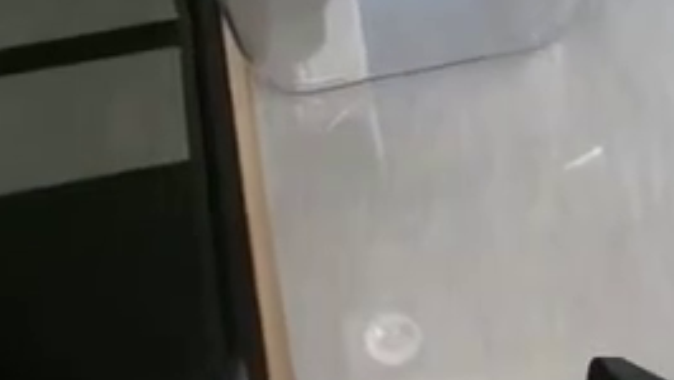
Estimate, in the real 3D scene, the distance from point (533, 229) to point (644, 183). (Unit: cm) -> They're about 4.9cm apart.
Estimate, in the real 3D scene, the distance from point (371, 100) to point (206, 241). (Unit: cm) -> They're about 9.4cm apart.
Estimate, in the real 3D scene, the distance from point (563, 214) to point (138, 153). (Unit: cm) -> They're about 117.5cm apart.
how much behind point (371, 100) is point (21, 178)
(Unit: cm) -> by 104.7cm
